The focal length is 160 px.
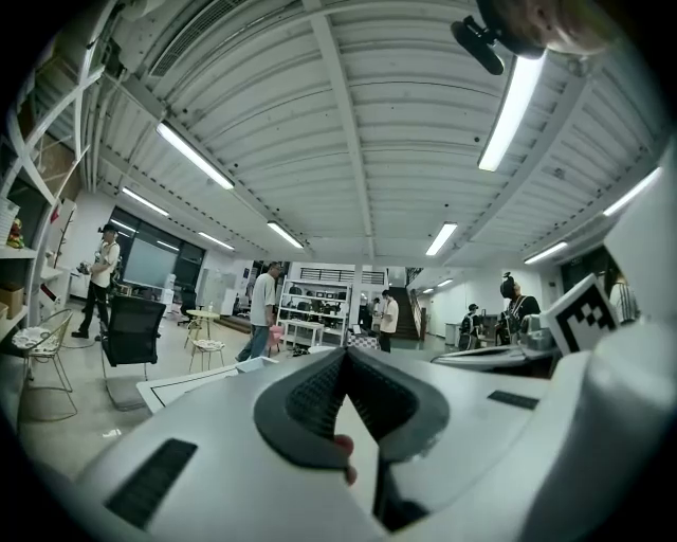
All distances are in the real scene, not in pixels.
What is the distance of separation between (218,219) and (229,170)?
196.8 centimetres

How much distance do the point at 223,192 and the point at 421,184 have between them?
10.562 ft

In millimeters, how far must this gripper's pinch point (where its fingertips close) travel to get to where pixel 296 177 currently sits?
2444

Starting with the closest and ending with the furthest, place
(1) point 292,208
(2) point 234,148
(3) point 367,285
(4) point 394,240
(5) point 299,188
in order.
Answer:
(2) point 234,148, (5) point 299,188, (1) point 292,208, (4) point 394,240, (3) point 367,285

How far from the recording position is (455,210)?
2169 millimetres

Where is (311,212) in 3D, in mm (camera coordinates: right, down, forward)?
(-552, -1092, 2848)

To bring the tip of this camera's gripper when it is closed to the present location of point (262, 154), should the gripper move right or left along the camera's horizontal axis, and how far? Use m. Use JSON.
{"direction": "left", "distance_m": 0.995}

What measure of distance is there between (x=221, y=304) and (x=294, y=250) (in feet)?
10.275

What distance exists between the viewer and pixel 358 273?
4.457 meters

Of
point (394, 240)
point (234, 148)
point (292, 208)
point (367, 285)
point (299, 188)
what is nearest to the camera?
point (234, 148)

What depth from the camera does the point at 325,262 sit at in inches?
184.74

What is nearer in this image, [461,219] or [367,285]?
[461,219]

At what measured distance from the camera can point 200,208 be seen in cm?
278.6

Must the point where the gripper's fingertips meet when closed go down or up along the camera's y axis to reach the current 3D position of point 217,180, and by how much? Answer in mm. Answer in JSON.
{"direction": "up", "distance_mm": 1192}

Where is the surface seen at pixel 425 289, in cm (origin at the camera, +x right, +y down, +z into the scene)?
(297.0, 65.5, 523.7)

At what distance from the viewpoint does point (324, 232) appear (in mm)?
3591

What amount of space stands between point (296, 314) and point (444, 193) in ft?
14.325

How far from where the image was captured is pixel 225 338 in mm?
3254

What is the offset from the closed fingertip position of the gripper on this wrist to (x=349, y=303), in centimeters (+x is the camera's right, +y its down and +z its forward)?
(21.9, 83.0, 419.4)

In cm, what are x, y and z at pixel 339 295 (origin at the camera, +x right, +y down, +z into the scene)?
(-5.9, 66.0, 418.4)

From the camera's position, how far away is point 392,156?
1540mm

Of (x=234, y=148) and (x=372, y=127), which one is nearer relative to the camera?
(x=372, y=127)

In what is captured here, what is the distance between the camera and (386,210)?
2.533 meters

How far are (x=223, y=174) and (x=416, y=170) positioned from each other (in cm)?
236.1

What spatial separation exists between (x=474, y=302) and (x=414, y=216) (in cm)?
375.5

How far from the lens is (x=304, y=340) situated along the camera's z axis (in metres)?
3.842
